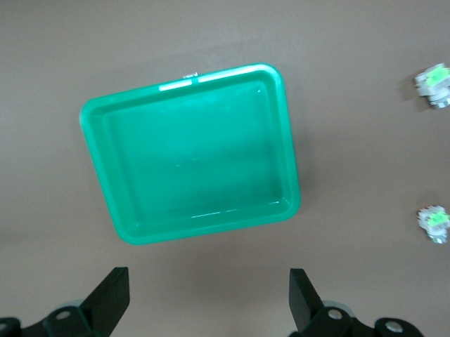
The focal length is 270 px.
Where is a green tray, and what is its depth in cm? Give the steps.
Pixel: (193, 154)
Edges: (98, 175), (291, 137)
Apparent size = sqrt((291 - 98)^2 + (175 - 137)^2) = 197 px
Physical size ≈ 32.9 cm
Distance from the camera = focal length * physical size / apparent size = 270 * 32.9 / 197 = 45.1 cm
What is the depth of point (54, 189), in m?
0.511
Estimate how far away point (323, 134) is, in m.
0.471
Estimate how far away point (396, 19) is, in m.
0.418
